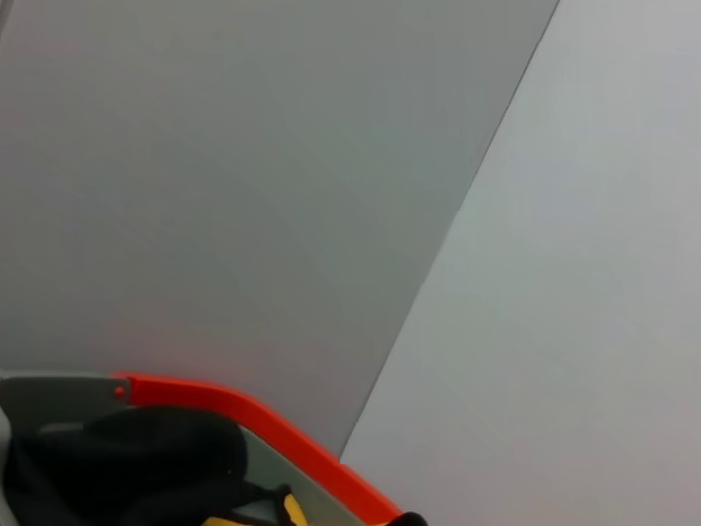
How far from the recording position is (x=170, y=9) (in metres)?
0.57

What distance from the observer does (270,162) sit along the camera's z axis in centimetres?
63.0

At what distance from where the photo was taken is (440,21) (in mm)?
649

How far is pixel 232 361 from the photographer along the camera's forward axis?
67.2 centimetres

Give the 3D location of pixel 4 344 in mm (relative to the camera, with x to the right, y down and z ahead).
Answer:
(-254, 60, 589)

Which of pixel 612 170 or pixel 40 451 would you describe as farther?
pixel 612 170

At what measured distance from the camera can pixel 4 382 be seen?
50.8cm

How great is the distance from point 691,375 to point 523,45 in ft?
1.03

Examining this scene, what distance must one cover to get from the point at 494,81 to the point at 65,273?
38.2 centimetres

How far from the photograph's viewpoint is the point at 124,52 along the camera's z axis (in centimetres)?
56.4

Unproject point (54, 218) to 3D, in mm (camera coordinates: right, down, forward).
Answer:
(-212, -32, 577)

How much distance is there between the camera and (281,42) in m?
0.60

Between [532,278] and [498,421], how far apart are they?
0.12 meters

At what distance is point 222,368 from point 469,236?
242 millimetres

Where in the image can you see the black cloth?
[116,471]

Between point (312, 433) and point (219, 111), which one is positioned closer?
point (219, 111)

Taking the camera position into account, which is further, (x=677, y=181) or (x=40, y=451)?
(x=677, y=181)

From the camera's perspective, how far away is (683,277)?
534mm
